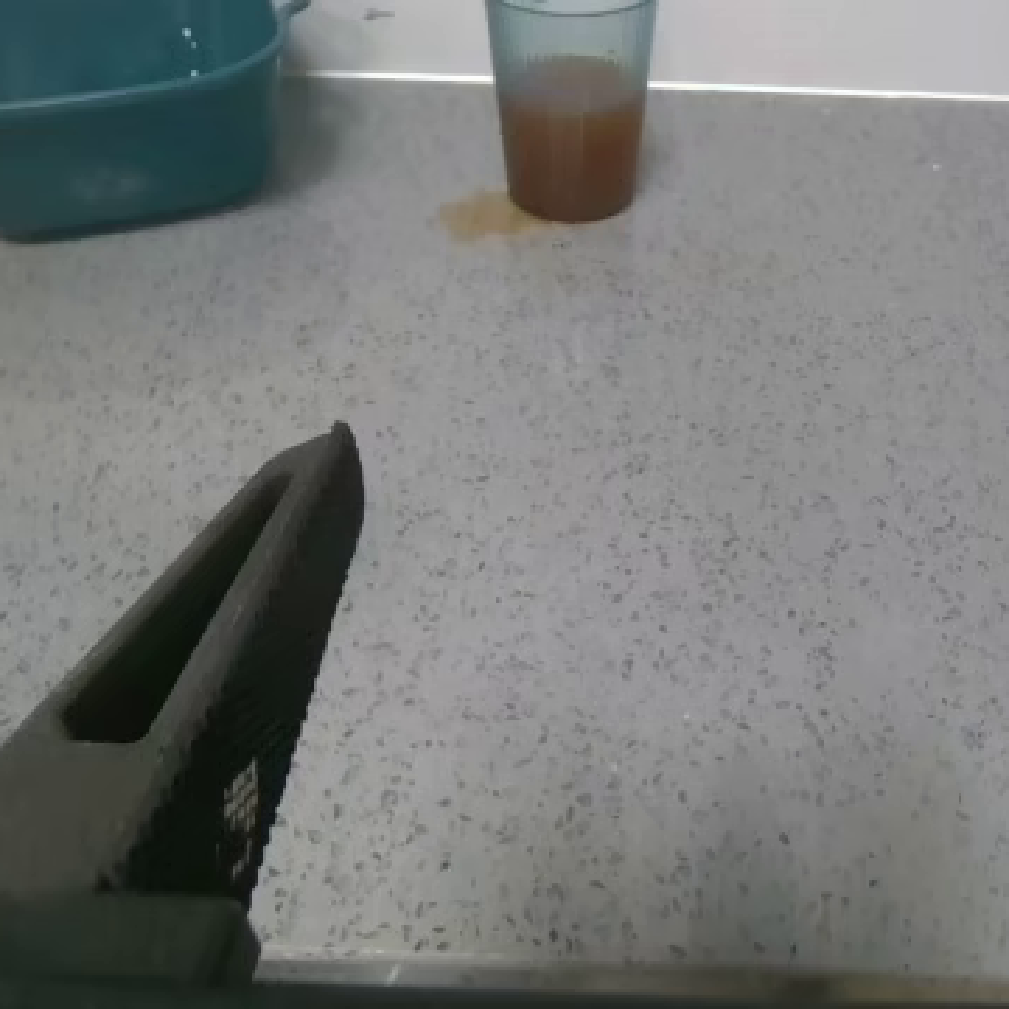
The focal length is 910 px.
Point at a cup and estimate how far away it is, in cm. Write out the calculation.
Pixel: (573, 43)
Edges: (500, 110), (643, 110)
Apparent size = 643 - 500 = 143 px
True size ~ 7.2 cm
Depth = focal length * true size / apparent size = 910 * 7.2 / 143 = 45.8 cm
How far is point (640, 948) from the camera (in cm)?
23.6
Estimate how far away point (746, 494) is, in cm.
35.1
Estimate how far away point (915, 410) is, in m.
0.387
